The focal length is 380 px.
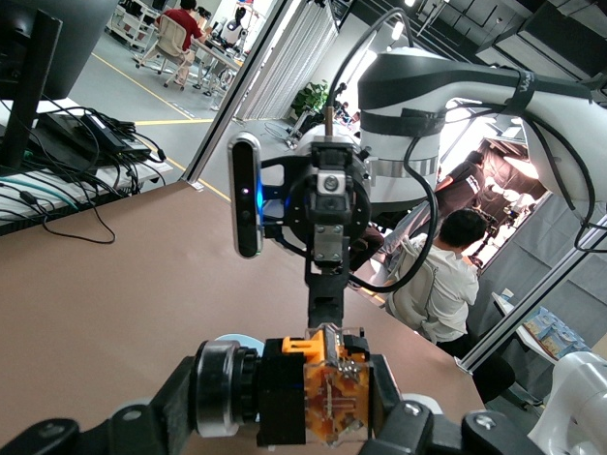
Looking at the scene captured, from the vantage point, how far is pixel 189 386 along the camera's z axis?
13.8 centimetres

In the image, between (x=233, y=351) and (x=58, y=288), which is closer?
(x=233, y=351)

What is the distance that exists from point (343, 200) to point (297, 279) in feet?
2.973

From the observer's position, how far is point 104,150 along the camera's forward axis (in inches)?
42.72

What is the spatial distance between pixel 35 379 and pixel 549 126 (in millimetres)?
697

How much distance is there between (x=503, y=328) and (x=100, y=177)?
1.346 metres

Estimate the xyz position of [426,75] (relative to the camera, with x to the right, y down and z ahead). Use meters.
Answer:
(0.126, -0.155, 0.381)

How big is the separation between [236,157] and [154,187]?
41.79 inches

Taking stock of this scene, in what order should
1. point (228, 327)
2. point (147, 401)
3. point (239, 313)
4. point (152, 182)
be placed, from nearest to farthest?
point (147, 401)
point (228, 327)
point (239, 313)
point (152, 182)

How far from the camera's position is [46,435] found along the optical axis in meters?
0.100

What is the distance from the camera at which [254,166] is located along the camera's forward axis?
0.972ft

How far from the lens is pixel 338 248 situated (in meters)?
0.302

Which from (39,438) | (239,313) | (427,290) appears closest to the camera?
(39,438)

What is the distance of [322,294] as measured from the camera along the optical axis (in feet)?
1.135

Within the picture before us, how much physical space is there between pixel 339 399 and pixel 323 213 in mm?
154

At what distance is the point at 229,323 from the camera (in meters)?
0.802

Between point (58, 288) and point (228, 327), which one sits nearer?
point (58, 288)

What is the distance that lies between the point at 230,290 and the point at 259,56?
76.2cm

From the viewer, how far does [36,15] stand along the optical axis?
2.417 ft

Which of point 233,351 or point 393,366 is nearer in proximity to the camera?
point 233,351

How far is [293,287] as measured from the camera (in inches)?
43.59

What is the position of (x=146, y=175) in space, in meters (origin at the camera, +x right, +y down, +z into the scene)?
(-0.502, -0.166, 1.205)

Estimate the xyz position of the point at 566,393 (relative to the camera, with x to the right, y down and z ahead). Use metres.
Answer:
(0.490, 0.309, 0.683)
